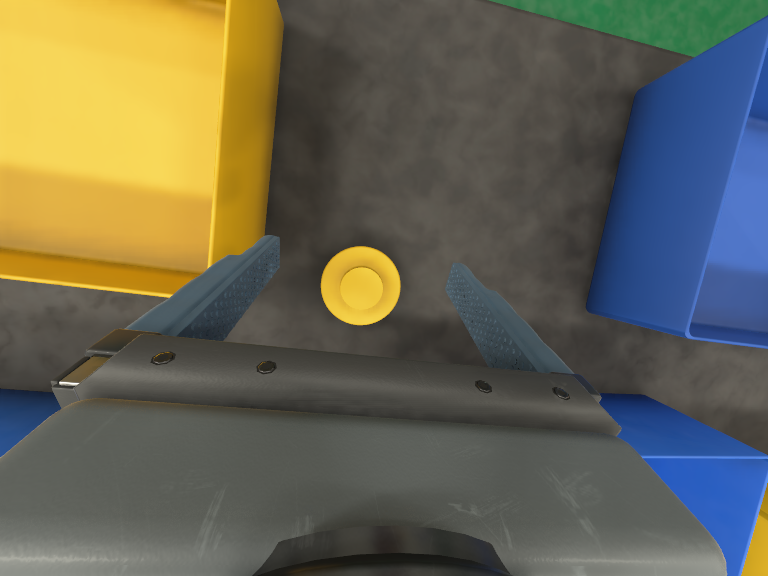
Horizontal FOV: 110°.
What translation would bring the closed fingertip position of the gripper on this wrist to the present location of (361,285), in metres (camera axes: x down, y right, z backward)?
(0.015, -0.014, -0.112)

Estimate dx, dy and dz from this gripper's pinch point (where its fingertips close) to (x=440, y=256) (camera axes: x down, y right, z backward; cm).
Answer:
(-2.6, 9.2, -17.3)

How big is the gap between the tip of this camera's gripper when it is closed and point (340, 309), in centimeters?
14.4

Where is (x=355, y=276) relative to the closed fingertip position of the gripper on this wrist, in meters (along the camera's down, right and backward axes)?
(0.004, -0.021, -0.110)

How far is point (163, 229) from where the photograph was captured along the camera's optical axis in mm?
335

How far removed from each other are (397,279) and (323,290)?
0.093 m

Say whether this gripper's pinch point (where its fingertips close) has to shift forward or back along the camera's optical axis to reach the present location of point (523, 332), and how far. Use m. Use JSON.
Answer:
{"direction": "back", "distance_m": 0.078}

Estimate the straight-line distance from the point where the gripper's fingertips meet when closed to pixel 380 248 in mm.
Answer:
167

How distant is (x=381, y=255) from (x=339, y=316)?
92 millimetres

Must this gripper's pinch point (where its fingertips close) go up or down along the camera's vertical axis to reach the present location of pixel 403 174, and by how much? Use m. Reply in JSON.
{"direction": "up", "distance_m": 0.133}

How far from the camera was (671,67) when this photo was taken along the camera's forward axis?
38.1cm

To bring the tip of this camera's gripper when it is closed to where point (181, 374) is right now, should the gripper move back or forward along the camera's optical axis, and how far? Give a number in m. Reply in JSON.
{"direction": "back", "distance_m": 0.145}

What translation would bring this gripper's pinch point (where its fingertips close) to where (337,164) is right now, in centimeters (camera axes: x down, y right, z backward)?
(-14.1, -4.7, -14.3)

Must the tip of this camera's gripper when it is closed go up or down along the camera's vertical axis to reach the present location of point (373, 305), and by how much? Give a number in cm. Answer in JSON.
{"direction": "down", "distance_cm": 3.9}

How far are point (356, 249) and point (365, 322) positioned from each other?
0.092 metres

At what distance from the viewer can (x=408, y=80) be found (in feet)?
1.137

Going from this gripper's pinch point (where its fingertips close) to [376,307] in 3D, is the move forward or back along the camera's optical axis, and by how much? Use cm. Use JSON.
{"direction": "forward", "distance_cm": 13.4}

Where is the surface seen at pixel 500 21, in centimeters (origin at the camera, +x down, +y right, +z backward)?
(-34.2, 15.0, -34.9)

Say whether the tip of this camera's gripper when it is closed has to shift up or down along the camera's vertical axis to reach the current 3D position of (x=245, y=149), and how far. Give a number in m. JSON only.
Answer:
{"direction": "up", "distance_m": 0.116}

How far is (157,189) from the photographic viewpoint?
12.95 inches
